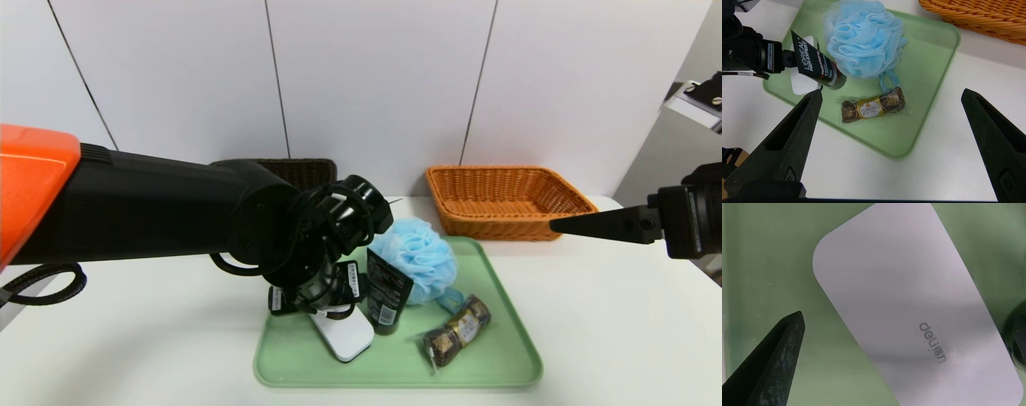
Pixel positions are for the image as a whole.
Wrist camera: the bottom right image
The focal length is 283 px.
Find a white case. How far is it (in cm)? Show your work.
Location: (908, 316)
Edge pixels: (867, 355), (976, 287)
Apparent span = sqrt((976 - 867)**2 + (355 - 287)**2) = 128 px
Actual span ~ 6.0 cm
Distance = focal length * actual span / apparent span = 283 * 6.0 / 128 = 13.3 cm
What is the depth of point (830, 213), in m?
0.143
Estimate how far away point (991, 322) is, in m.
0.135
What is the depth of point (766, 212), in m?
0.140
